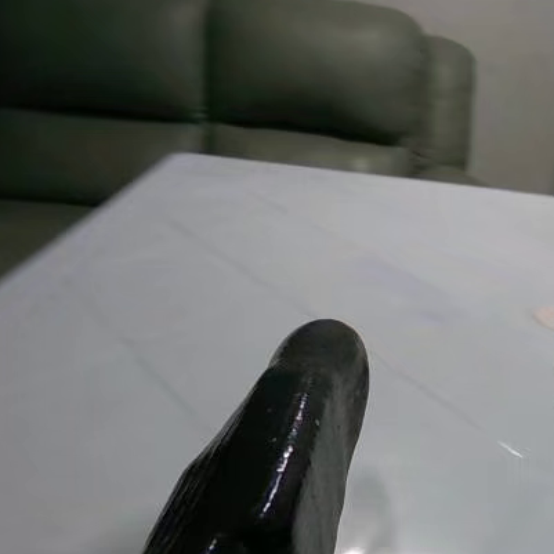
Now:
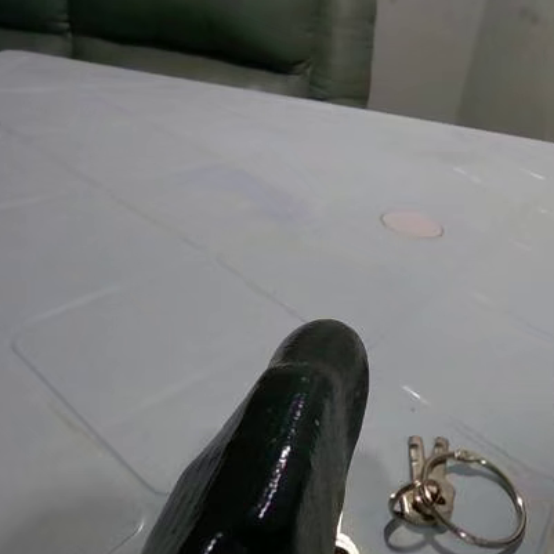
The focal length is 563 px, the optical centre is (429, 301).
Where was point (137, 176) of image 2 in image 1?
[306, 278]
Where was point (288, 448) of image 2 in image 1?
on the gripper
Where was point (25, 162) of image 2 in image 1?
[214, 270]
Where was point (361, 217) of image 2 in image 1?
[512, 313]
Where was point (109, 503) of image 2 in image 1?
out of view
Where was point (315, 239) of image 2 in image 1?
[478, 341]
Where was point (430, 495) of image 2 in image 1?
out of view
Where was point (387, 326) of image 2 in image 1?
out of view
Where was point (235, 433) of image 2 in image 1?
on the gripper
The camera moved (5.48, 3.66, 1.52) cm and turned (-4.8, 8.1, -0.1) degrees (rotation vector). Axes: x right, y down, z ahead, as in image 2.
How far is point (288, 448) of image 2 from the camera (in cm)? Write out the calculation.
In image 1: it moves with the camera, so can't triangulate
Depth ~ 6.4 cm
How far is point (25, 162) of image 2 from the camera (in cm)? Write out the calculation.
In image 1: (214, 270)
Lens distortion: too large to triangulate
Depth ~ 38.2 cm
